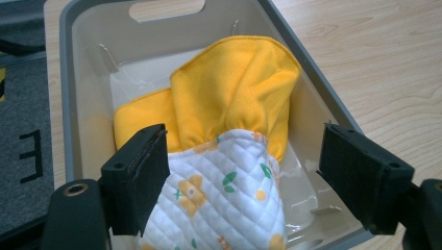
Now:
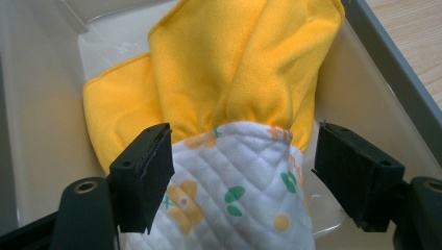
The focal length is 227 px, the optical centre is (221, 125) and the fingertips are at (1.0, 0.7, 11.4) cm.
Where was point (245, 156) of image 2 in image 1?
[237, 151]
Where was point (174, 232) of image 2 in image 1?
[182, 217]
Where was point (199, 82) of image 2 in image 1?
[206, 108]
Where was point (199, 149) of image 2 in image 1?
[204, 153]
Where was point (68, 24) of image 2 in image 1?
[105, 65]
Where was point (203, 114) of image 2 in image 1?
[208, 129]
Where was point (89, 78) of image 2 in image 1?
[119, 104]
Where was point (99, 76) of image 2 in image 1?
[129, 103]
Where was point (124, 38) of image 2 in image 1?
[145, 77]
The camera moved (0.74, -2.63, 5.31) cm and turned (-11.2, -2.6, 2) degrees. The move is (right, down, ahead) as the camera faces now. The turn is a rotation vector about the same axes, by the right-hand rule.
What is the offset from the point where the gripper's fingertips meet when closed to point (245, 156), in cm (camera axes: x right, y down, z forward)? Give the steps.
Same point in image 1: (237, 151)
Lens distortion: small
Without the rotation = (237, 151) rotated by (11.2, 2.6, -2) degrees = (247, 106)
Parallax in y = 106 - 156 = -50 px
Pixels from centre = 106 - 125 = -19 px
Depth = (focal length * move down - pixels from centre * move ahead) / parallax = (227 * (-2.63) - (-19) * 5.31) / (-50) = (-597.01 - (-100.89)) / (-50) = -496.12 / (-50) = 9.9 cm
Right of the camera = (x - centre x) * depth / focal length = (245 - 221) * 9.9 / 227 = 1.0 cm
Down from the camera = (y - centre y) * depth / focal length = (156 - 125) * 9.9 / 227 = 1.4 cm
Offset = (right, down, depth) - fingertips = (1.0, 1.4, 9.9) - (1.0, 0.7, 11.4) = (0.0, 0.7, -1.5) cm
Would the fingertips close on that exact spot? yes
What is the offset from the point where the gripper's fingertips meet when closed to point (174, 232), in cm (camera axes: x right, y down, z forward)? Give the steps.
Same point in image 1: (182, 217)
Lens distortion: small
Without the rotation = (182, 217) rotated by (11.2, 2.6, -2) degrees = (197, 169)
Parallax in y = 169 - 232 = -63 px
Pixels from centre = 169 - 125 = 44 px
Depth = (focal length * move down - pixels from centre * move ahead) / parallax = (227 * (-2.63) - 44 * 5.31) / (-63) = (-597.01 - 233.64) / (-63) = -830.65 / (-63) = 13.2 cm
Right of the camera = (x - centre x) * depth / focal length = (174 - 221) * 13.2 / 227 = -2.7 cm
Down from the camera = (y - centre y) * depth / focal length = (232 - 125) * 13.2 / 227 = 6.2 cm
Offset = (right, down, depth) - fingertips = (-2.7, 6.2, 13.2) - (1.0, 0.7, 11.4) = (-3.7, 5.5, 1.8) cm
Would the fingertips close on that exact spot? no
